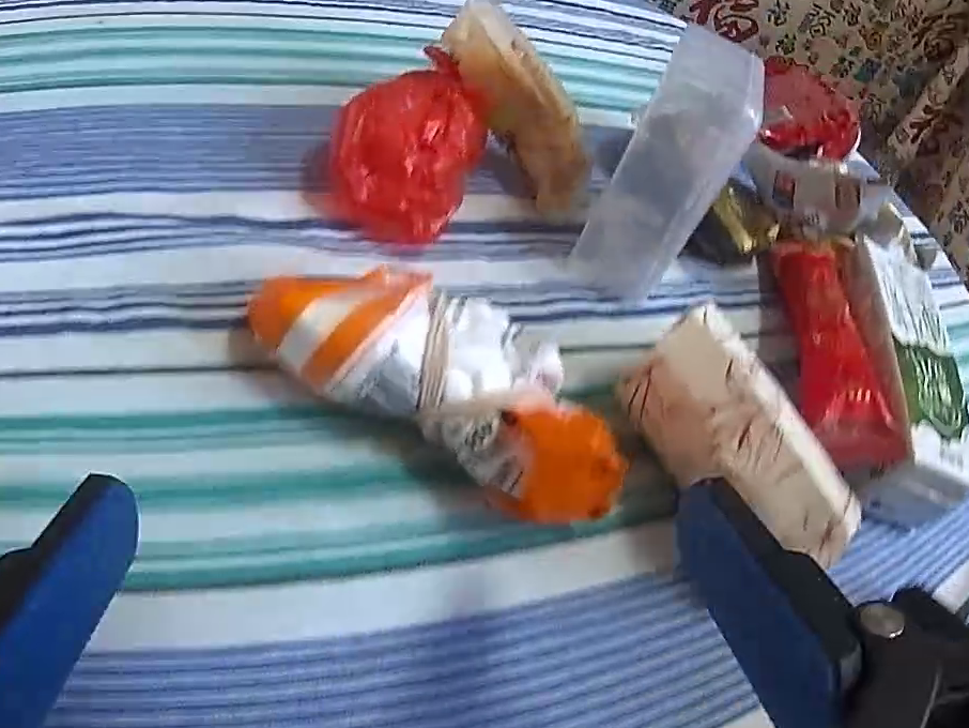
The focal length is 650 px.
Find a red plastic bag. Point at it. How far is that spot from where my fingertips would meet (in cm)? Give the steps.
Where the fingertips would meet: pixel (404, 444), depth ≈ 13.1 cm
Red plastic bag: pixel (406, 140), depth ≈ 21.4 cm
Ahead = object depth - fingertip depth = 21.4 - 13.1 = 8.3 cm
Right of the fingertips ≈ 0.1 cm
Down from the fingertips ≈ -7.9 cm
Total distance = √(ahead² + right² + down²) = √(8.3² + 0.1² + (-7.9)²) = 11.5 cm
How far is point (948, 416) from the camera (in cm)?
18.0
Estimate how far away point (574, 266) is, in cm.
23.5
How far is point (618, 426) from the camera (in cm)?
20.0
